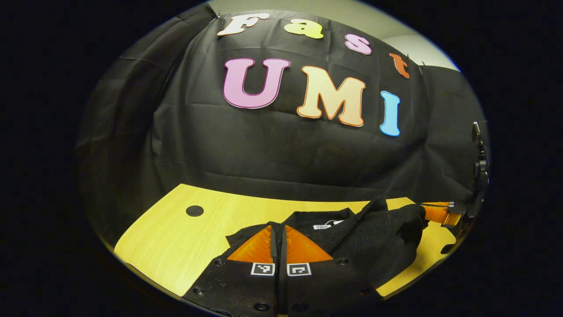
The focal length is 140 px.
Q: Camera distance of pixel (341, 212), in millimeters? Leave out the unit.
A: 367
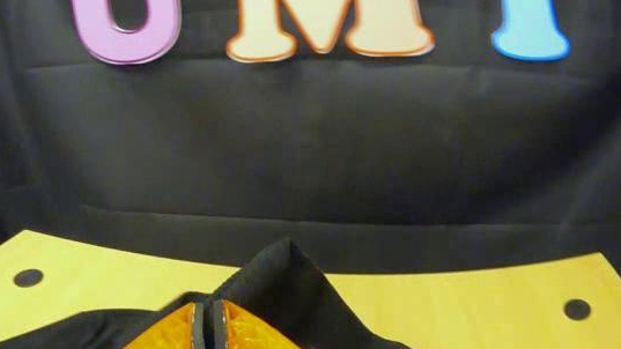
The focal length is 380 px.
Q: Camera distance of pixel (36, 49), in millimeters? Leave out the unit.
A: 652
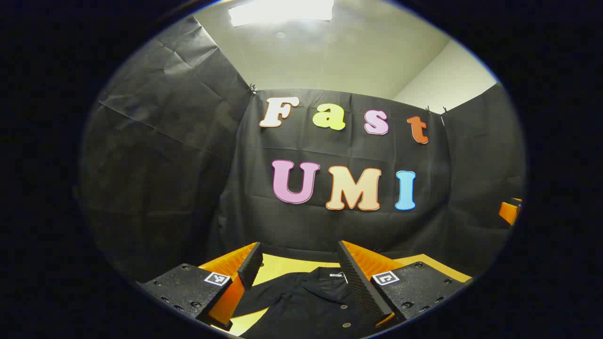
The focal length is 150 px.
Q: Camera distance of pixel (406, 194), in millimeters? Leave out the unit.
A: 749
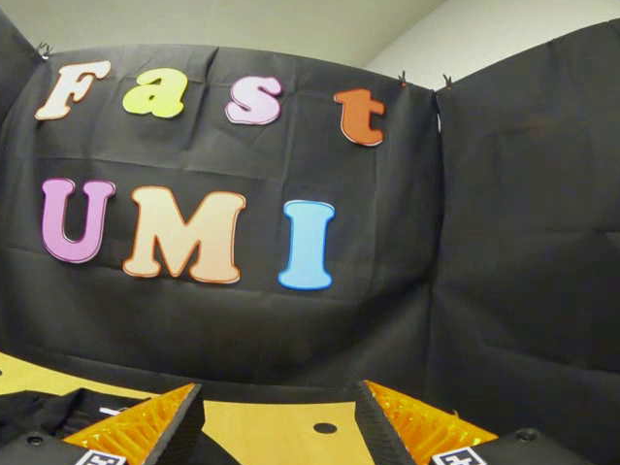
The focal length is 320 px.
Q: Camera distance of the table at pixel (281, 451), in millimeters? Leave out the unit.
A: 469
